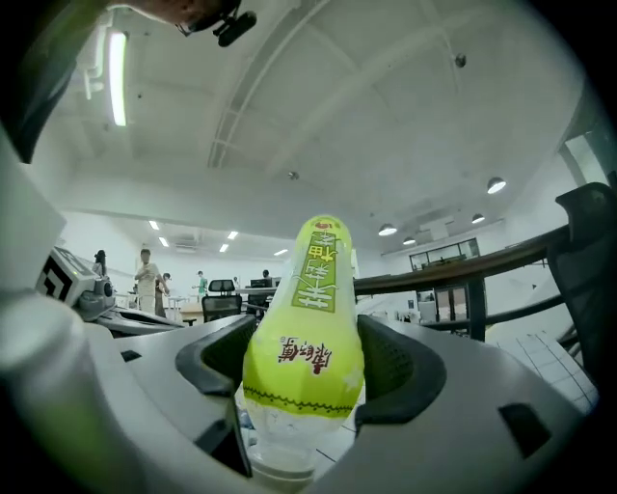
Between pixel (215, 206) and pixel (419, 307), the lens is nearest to pixel (215, 206).
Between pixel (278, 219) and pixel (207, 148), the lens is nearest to pixel (207, 148).
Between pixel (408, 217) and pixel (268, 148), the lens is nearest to pixel (268, 148).
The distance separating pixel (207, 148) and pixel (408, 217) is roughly 6.87 m.
